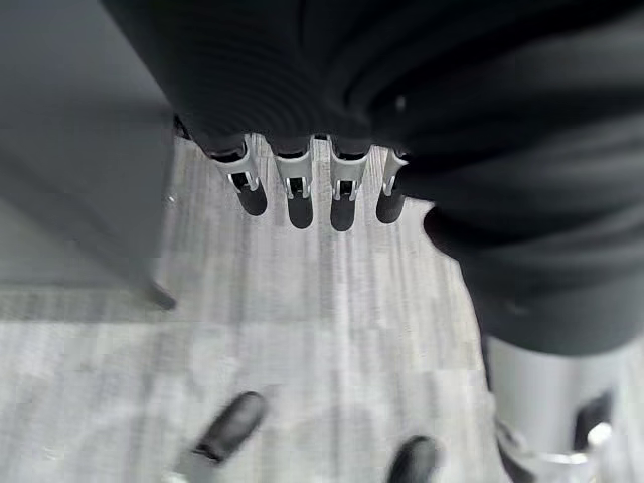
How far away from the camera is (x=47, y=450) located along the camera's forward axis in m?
0.486

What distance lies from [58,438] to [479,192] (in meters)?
0.696

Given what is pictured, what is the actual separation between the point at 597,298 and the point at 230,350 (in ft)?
1.924

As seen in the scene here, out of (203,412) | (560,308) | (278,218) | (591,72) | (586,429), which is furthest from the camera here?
(278,218)

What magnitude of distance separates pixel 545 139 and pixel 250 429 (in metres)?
0.606

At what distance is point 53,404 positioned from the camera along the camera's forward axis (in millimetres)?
505

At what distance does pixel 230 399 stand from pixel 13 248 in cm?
39.3

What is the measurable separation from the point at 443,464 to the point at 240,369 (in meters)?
0.418

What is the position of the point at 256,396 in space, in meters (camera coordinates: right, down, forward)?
(-0.130, 0.244, 0.560)

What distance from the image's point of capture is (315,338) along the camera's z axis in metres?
0.613

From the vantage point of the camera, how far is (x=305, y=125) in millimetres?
85

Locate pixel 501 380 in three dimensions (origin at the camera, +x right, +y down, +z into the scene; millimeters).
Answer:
(58, 41, 106)

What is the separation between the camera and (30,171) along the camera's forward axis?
22.2 centimetres

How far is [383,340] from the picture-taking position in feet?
2.081

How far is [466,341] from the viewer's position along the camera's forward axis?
2.166 ft

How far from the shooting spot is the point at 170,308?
22.86 inches

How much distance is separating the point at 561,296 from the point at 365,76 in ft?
0.208

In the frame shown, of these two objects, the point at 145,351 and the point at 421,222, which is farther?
the point at 421,222

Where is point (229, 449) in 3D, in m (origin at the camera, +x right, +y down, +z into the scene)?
(-0.165, 0.316, 0.525)

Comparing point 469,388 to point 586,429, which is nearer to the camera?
point 586,429

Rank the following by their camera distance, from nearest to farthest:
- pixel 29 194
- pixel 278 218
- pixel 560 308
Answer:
pixel 560 308
pixel 29 194
pixel 278 218

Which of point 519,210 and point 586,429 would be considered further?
point 586,429

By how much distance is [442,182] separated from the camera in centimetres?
6.6
